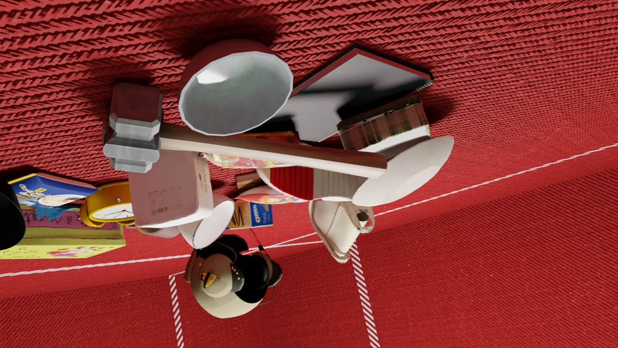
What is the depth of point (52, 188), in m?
0.63
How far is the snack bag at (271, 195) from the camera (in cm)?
87.7
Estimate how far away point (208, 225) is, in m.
0.83
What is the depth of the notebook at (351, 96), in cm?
55.8
